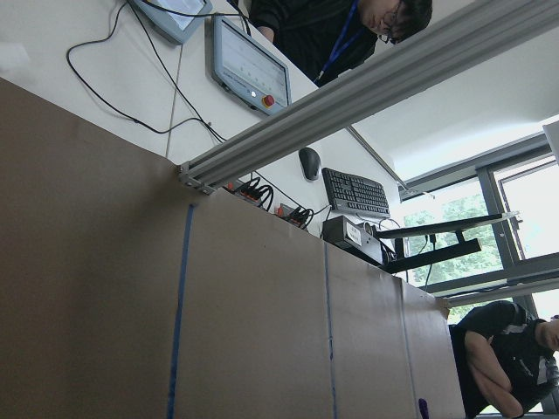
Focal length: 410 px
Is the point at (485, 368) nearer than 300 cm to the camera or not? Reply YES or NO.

YES.

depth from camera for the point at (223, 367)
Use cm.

Estimated at 62 cm.

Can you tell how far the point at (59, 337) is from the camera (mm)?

Roughly 451 mm from the viewpoint.

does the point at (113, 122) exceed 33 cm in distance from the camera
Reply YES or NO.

YES.

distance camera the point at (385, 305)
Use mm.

Maybe 1125 mm.

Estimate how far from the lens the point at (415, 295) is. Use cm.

132 cm or so.

